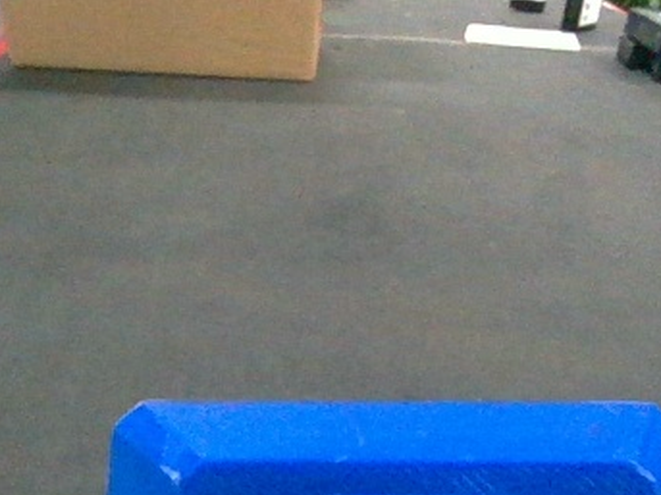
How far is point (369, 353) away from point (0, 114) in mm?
675

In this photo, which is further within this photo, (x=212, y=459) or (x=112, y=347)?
(x=112, y=347)

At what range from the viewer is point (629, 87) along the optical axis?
1274 mm

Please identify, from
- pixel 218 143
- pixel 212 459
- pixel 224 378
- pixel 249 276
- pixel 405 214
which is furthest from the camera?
pixel 218 143

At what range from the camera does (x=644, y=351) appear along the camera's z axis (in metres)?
0.560

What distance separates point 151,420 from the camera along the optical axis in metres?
0.067

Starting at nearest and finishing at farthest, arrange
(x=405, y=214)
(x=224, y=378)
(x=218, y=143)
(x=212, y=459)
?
(x=212, y=459) < (x=224, y=378) < (x=405, y=214) < (x=218, y=143)

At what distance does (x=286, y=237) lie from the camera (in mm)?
694

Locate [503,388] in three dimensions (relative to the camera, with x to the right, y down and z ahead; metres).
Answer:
(0.112, 0.092, 0.505)

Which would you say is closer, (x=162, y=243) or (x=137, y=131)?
(x=162, y=243)

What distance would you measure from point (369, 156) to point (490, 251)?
25.2 centimetres

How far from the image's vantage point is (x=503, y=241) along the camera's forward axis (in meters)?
0.716

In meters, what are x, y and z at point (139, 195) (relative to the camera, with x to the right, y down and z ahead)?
(-0.188, -0.051, 0.766)

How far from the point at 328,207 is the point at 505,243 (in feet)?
0.563

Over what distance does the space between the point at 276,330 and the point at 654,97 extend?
0.903m

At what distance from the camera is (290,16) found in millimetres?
1144

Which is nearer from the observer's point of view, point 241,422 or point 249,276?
point 241,422

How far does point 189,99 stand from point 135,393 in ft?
2.226

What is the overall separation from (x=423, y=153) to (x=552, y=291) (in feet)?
1.105

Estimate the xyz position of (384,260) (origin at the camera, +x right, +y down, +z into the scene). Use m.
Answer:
(0.045, 0.012, 0.664)

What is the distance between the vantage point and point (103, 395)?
1.551 feet

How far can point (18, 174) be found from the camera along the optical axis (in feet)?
2.641

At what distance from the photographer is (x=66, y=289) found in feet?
1.941
